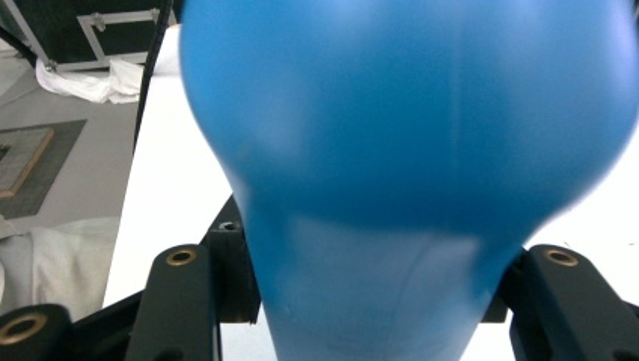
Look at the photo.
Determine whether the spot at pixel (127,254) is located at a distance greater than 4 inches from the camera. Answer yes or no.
Yes

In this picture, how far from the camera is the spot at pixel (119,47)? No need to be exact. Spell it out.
Sixty-five inches

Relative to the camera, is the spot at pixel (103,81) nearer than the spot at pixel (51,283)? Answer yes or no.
No

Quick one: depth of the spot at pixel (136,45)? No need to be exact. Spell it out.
Sixty-six inches

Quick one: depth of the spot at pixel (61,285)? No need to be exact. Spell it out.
Thirteen inches

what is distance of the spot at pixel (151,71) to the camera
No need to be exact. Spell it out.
Fifteen inches

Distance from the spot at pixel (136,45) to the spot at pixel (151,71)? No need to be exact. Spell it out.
Sixty-two inches

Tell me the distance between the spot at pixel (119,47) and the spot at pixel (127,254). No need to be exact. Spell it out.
Seventy-three inches

